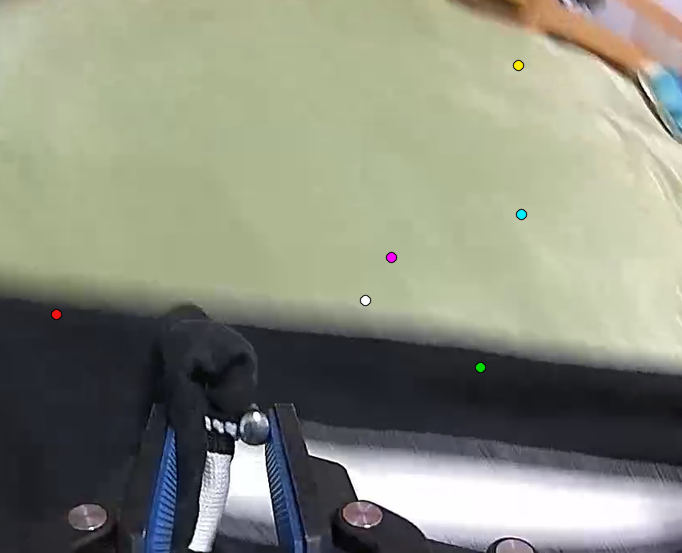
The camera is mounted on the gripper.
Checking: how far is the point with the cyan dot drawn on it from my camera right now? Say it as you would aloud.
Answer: forty-three centimetres
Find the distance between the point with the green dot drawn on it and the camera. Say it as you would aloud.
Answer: twenty-six centimetres
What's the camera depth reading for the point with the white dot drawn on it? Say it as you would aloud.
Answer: twenty-nine centimetres
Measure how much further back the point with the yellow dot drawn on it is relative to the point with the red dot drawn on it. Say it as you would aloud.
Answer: sixty centimetres
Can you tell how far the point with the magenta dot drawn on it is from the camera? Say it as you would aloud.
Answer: thirty-three centimetres
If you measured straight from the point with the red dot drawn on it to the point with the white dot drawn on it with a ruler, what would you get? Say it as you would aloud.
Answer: seventeen centimetres
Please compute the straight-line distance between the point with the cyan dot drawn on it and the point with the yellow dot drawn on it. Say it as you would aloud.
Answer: fifty-one centimetres
